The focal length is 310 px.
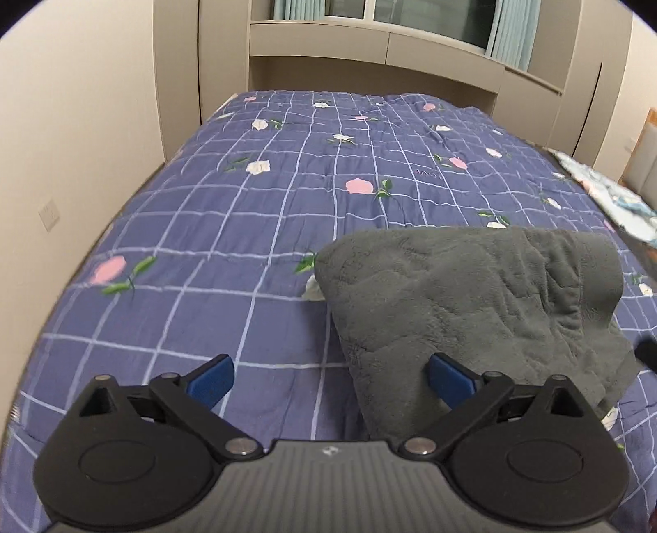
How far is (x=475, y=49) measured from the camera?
5.069 ft

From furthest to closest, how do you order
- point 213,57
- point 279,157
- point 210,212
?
1. point 213,57
2. point 279,157
3. point 210,212

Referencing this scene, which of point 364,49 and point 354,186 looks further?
point 364,49

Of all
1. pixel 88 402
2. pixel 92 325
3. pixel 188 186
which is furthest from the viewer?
pixel 188 186

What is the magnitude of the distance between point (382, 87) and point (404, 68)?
184 mm

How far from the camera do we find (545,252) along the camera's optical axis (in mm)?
188

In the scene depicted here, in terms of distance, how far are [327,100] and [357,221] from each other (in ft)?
2.283

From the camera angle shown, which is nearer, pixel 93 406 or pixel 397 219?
pixel 93 406

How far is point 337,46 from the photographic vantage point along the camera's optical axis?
1180mm

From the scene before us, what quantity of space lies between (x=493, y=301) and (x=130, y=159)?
1636 mm

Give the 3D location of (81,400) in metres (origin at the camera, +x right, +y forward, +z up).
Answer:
(-0.078, 0.066, -0.036)

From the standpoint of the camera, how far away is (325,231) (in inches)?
13.75

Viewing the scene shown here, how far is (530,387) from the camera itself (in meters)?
0.085

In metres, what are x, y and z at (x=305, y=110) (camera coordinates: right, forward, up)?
(-0.071, 0.736, 0.474)

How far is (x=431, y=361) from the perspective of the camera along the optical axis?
0.445 feet

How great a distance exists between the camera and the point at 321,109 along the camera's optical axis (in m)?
0.772

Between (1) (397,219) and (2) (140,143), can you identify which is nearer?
(1) (397,219)

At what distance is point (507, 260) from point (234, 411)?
217mm

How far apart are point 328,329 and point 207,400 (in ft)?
0.514

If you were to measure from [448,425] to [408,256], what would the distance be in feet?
0.464

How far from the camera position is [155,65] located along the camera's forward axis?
113.3 centimetres

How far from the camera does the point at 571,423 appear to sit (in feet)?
0.177

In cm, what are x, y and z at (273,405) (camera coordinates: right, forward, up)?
(-4.1, 20.3, -8.7)
